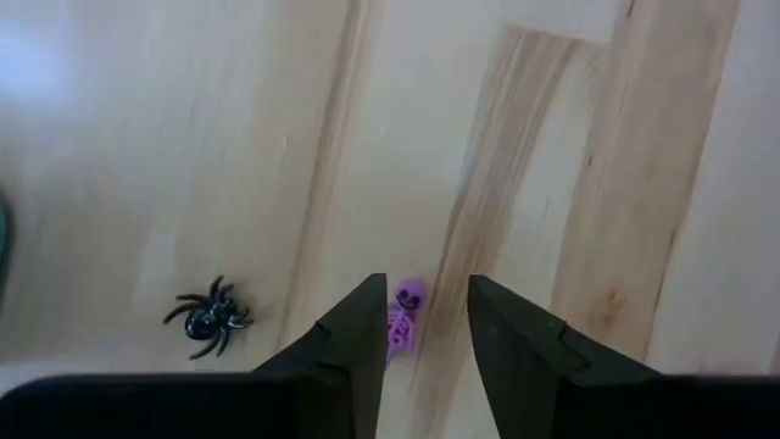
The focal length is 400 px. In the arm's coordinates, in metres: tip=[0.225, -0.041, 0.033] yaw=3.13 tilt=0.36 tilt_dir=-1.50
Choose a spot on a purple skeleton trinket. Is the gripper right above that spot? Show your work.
Purple skeleton trinket: pixel (405, 320)
Where the gripper would land: (423, 273)
Error right in the image ≈ -0.008 m
Error up in the image ≈ -0.018 m
Image right, in the arm's axes = (cos(yaw), sin(yaw)) = (cos(3.13), sin(3.13)) = (-1.000, 0.012)
Image up, in the arm's axes = (-sin(yaw), cos(yaw)) = (-0.012, -1.000)
Move = error right × image right + error up × image up = -0.008 × (-1.000, 0.012) + (-0.018) × (-0.012, -1.000) = (0.008, 0.018) m
Goal = tip + move = (0.225, -0.041) + (0.008, 0.018) = (0.233, -0.023) m
Distance to move = √(0.008² + 0.018²) = 0.01970 m
Lined up (within 0.02 m)? 0.01970 < 0.02, so yes
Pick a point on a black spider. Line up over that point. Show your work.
Black spider: pixel (210, 314)
Where the gripper would land: (423, 273)
Error right in the image ≈ -0.084 m
Error up in the image ≈ -0.016 m
Image right, in the arm's axes = (cos(yaw), sin(yaw)) = (cos(3.13), sin(3.13)) = (-1.000, 0.012)
Image up, in the arm's axes = (-sin(yaw), cos(yaw)) = (-0.012, -1.000)
Move = error right × image right + error up × image up = -0.084 × (-1.000, 0.012) + (-0.016) × (-0.012, -1.000) = (0.084, 0.015) m
Goal = tip + move = (0.225, -0.041) + (0.084, 0.015) = (0.309, -0.026) m
Distance to move = √(0.084² + 0.015²) = 0.085 m
Lined up before the move (within 0.02 m)? 0.085 ≥ 0.02, so no
